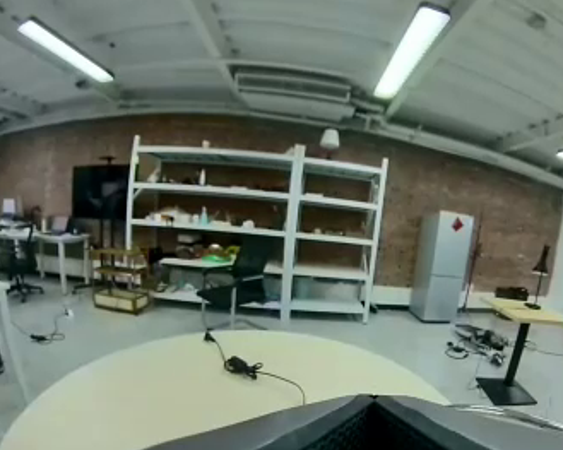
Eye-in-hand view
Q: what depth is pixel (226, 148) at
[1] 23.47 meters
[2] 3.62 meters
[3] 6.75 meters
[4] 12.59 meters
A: [2] 3.62 meters
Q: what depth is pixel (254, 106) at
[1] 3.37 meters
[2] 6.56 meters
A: [1] 3.37 meters
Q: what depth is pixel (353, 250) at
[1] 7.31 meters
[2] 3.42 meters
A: [2] 3.42 meters
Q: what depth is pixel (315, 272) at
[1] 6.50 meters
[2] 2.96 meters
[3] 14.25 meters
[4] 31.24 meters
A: [2] 2.96 meters
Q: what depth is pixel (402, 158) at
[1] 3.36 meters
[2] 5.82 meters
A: [1] 3.36 meters
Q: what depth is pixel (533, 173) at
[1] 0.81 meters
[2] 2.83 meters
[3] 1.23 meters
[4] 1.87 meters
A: [2] 2.83 meters
